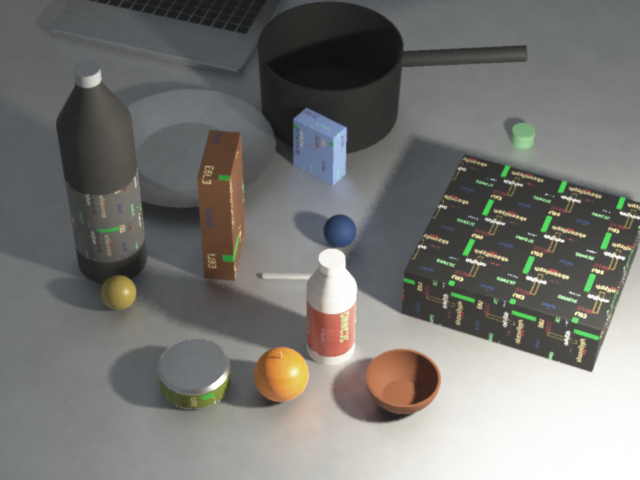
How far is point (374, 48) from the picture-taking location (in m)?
2.105

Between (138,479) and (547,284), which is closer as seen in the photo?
(138,479)

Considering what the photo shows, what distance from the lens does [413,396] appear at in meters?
1.724

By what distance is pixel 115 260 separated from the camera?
5.983 ft

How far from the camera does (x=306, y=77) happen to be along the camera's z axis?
213.7 cm

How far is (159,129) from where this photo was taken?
6.741 ft

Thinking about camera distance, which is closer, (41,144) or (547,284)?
(547,284)

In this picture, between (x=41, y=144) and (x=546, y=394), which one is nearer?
(x=546, y=394)

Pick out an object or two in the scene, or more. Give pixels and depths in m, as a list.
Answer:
- pot (344, 62): 2.149 m
- box (221, 204): 1.763 m

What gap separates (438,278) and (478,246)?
0.075 meters

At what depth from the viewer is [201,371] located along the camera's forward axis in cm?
170.9

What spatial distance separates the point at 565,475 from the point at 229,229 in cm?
49.6

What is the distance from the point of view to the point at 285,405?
67.66 inches

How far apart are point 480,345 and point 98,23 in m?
0.816

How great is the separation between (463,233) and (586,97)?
0.419 meters

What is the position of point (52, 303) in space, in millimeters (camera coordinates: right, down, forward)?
(-333, 79, 1829)

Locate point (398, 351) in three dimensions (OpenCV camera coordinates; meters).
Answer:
(0.092, 0.131, 1.732)

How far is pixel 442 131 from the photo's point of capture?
81.17 inches
